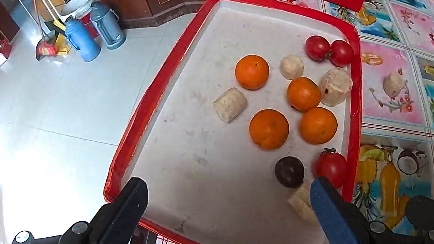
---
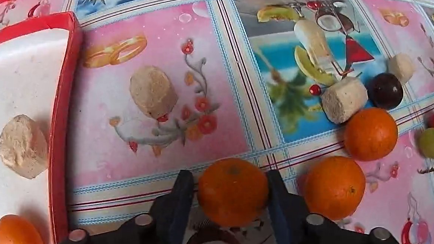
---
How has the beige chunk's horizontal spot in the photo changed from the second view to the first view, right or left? right
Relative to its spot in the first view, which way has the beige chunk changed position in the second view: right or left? left
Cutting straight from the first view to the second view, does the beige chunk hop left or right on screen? left
